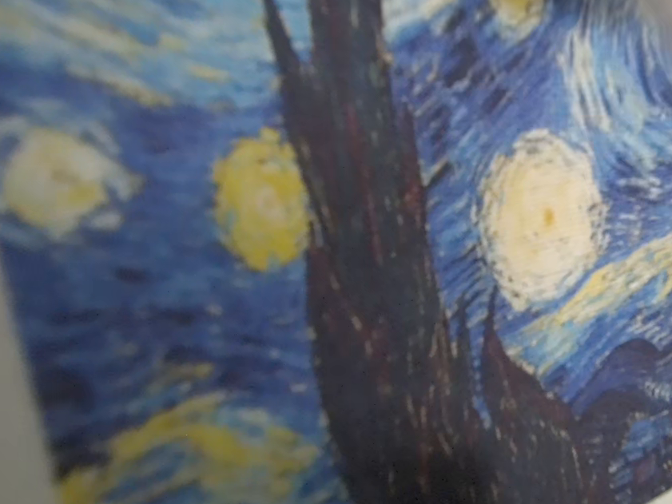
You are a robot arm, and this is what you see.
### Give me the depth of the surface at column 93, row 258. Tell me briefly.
I'd say 7 cm.

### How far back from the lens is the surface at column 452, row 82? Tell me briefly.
Roughly 9 cm.

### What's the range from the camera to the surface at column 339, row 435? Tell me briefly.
8 cm from the camera.

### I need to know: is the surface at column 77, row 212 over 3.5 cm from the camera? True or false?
True.

